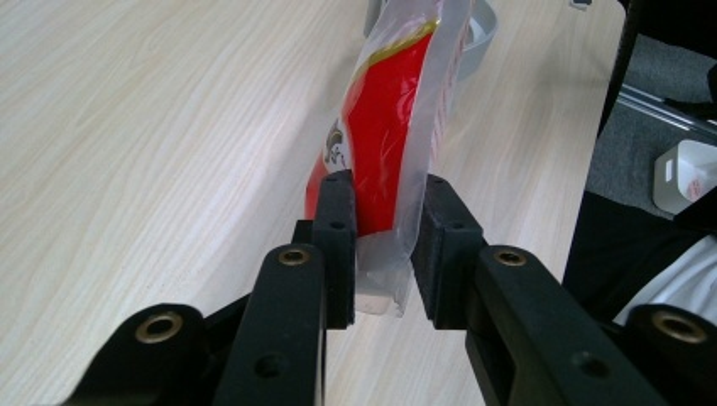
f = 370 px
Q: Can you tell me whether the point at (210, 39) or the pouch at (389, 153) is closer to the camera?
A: The pouch at (389, 153).
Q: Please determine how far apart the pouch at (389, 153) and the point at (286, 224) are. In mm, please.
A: 209 millimeters.
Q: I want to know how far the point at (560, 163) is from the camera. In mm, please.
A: 339 millimeters.
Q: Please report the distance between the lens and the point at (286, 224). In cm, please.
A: 29.8 centimeters.
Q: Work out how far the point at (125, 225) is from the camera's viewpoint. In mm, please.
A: 288 millimeters.
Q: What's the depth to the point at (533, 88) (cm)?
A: 37.0 centimeters.
